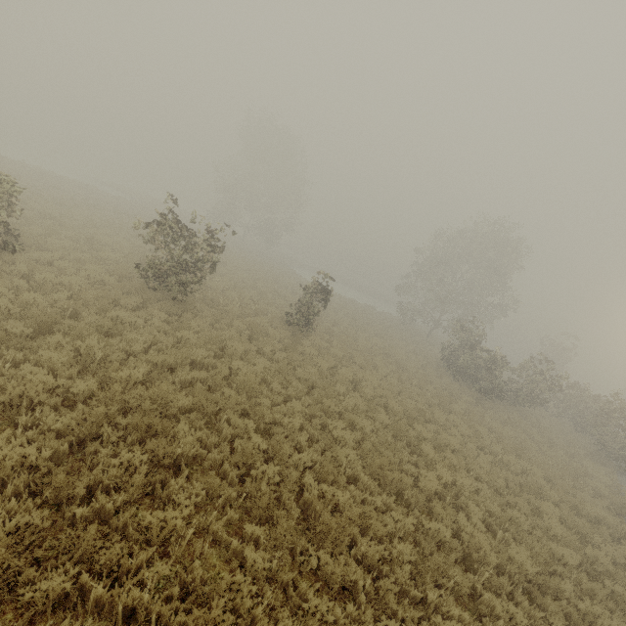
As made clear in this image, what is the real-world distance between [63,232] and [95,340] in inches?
427

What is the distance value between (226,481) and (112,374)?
132 inches

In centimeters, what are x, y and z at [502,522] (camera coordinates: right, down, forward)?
(498, 552, 824)

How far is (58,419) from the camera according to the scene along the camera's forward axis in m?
5.31

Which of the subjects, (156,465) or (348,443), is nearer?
(156,465)

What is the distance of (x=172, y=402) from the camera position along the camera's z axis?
7.17 metres

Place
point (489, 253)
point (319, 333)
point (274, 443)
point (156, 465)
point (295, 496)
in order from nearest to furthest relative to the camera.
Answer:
point (156, 465)
point (295, 496)
point (274, 443)
point (319, 333)
point (489, 253)

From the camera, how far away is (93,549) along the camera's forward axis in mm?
3846

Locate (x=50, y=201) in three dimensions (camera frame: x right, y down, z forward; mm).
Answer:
(-15510, -6556, 18484)

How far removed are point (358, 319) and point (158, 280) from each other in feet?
67.2

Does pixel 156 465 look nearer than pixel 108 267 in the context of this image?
Yes

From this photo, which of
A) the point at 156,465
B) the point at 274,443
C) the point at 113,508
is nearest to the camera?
the point at 113,508

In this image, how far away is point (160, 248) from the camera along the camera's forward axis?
1088 centimetres

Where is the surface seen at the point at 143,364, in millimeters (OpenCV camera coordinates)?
(-4100, 1241, 7562)

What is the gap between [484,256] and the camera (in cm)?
3061

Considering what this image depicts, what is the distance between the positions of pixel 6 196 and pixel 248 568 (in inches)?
484

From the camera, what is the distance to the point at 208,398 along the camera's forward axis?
24.8ft

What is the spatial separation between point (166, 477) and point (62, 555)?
1.73 metres

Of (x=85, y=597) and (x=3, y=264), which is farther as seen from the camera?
(x=3, y=264)

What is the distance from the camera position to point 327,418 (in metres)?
9.30

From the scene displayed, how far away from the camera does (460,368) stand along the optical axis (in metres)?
21.0
